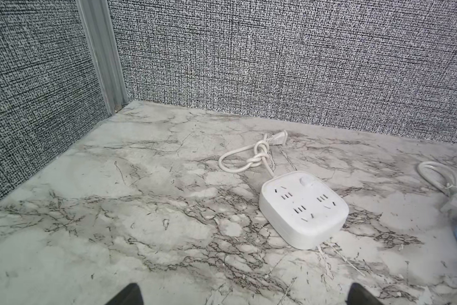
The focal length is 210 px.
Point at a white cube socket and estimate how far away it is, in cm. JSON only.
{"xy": [303, 208], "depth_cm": 26.4}
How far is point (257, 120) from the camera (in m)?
0.516
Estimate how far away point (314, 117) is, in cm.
56.5
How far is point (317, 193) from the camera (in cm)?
28.7
